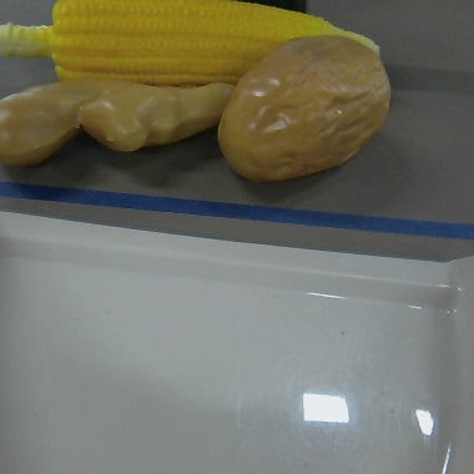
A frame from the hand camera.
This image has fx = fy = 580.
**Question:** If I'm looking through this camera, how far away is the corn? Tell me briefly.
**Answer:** Roughly 0.304 metres from the viewpoint.

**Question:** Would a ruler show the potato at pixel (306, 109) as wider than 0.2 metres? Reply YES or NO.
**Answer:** NO

